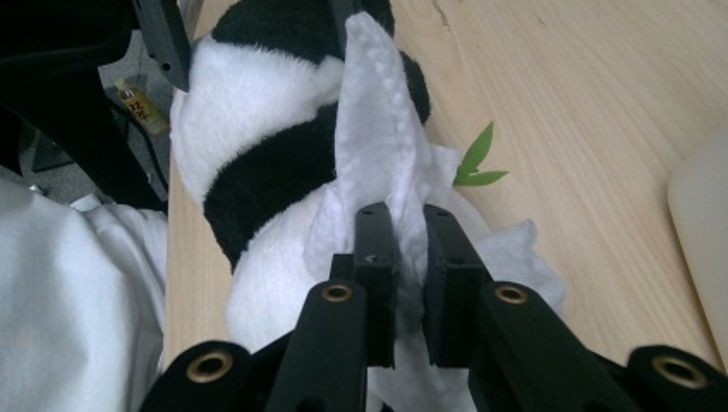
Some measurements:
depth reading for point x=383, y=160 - 3.8 in
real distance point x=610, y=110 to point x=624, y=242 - 4.4 in
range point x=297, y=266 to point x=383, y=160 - 1.8 in
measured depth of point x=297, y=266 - 4.7 in
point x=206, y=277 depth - 10.1 in
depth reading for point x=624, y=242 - 9.3 in
